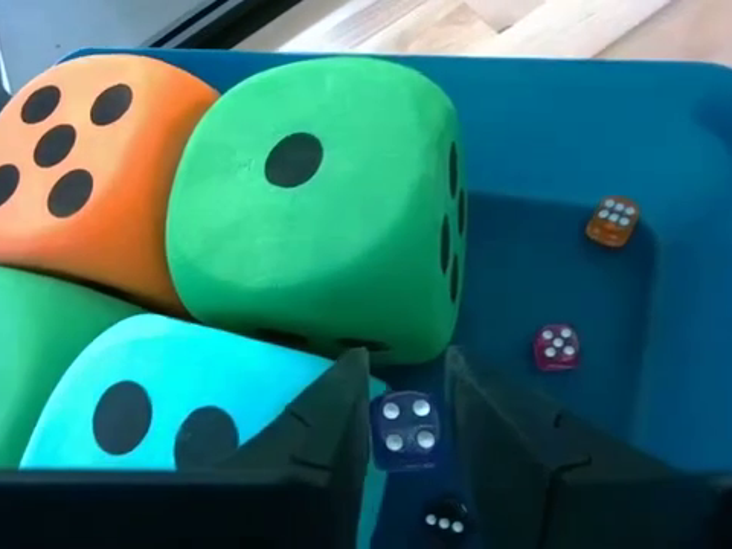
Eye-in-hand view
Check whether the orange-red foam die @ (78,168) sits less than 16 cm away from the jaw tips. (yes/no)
Yes

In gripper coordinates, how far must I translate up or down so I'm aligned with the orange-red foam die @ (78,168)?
Up: 3.5 cm

